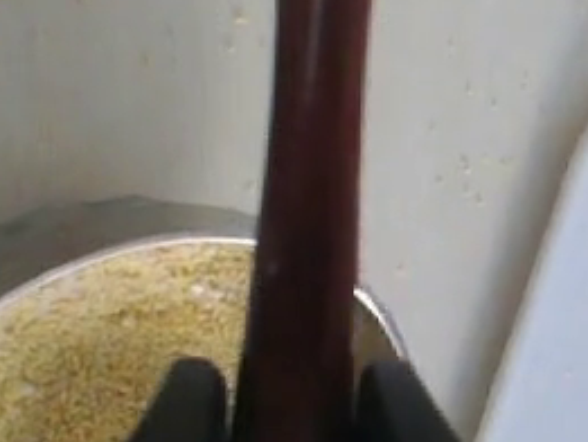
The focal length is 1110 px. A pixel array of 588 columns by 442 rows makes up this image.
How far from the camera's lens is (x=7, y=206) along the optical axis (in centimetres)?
25.0

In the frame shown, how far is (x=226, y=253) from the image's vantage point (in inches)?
9.05

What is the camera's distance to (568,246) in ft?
1.17

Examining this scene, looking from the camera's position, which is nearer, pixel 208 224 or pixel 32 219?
pixel 208 224

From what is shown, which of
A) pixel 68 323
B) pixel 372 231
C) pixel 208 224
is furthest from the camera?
pixel 372 231

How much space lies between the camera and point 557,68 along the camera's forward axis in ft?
1.08

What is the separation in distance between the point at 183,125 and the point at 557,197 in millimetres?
140

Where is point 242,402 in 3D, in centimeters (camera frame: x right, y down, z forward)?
(-0.5, 1.7, 10.8)

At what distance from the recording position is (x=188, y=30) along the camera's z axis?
10.11 inches

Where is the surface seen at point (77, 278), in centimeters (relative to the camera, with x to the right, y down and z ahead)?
(-4.2, 1.1, 21.5)

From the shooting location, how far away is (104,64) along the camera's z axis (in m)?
0.25

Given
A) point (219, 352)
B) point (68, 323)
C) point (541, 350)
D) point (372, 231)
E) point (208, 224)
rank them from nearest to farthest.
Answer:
point (208, 224) < point (68, 323) < point (219, 352) < point (372, 231) < point (541, 350)

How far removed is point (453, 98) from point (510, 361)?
0.319 ft

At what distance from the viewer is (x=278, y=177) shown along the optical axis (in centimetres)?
10.1

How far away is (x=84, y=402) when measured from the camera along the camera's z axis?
24.2 centimetres

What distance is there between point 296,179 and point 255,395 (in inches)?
0.85

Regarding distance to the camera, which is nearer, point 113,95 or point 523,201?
point 113,95

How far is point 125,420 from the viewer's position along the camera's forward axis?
0.818 ft

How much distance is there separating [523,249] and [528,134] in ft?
0.13

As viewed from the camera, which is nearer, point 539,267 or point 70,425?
point 70,425

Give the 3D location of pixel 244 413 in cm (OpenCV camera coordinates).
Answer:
(-0.5, 1.8, 10.7)
